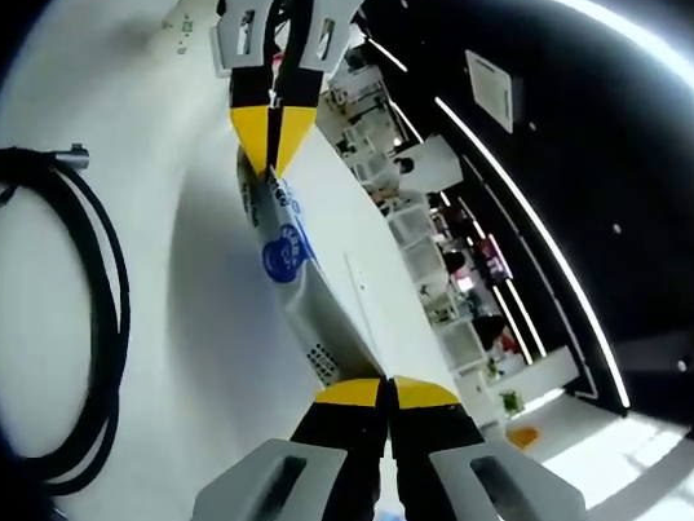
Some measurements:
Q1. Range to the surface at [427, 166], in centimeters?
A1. Maybe 461.1 cm.

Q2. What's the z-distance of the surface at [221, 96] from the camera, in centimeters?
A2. Looks like 26.5 cm.

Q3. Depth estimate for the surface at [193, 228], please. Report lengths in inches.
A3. Roughly 6.5 in.

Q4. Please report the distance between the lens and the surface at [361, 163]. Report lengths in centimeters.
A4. Approximately 387.3 cm.

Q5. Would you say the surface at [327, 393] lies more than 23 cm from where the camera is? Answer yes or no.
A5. no

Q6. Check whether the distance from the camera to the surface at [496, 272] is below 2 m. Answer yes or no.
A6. no

